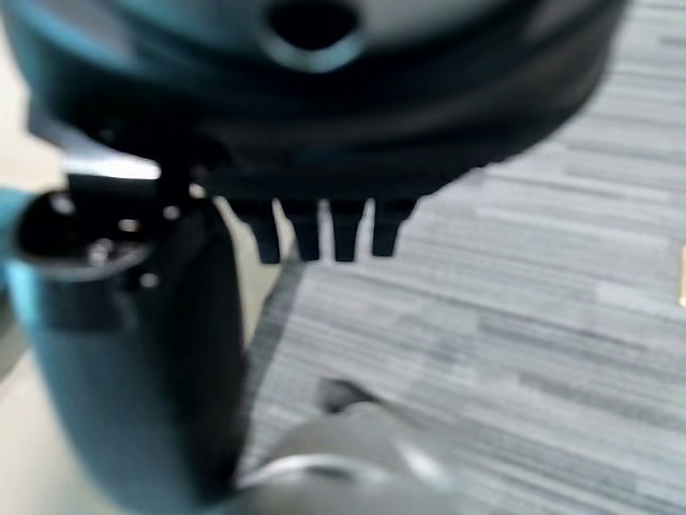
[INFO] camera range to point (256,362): 0.675 m
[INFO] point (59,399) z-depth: 0.076 m
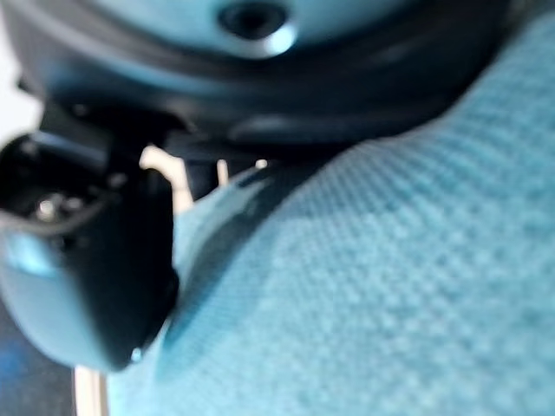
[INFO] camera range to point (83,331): 0.067 m
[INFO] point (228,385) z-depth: 0.066 m
